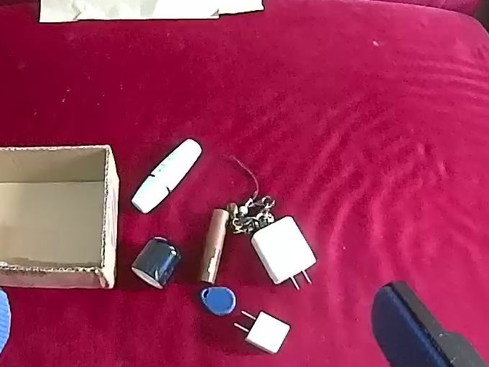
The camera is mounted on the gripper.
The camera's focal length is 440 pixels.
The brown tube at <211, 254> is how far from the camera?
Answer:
The depth is 16.1 in.
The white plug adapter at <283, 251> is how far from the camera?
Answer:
The depth is 15.8 in.
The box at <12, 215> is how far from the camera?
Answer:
The depth is 17.0 in.
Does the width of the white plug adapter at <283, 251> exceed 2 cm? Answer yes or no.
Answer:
yes
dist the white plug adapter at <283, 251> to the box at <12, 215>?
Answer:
It's about 10.9 in.
